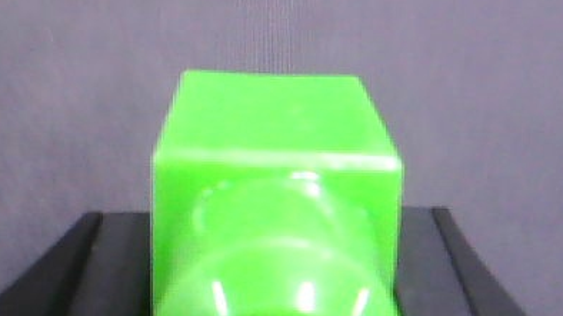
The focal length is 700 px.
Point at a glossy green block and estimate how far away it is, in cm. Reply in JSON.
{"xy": [277, 172], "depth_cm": 9.3}
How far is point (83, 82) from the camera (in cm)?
31.2
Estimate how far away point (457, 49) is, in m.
0.349
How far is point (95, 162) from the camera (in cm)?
28.7
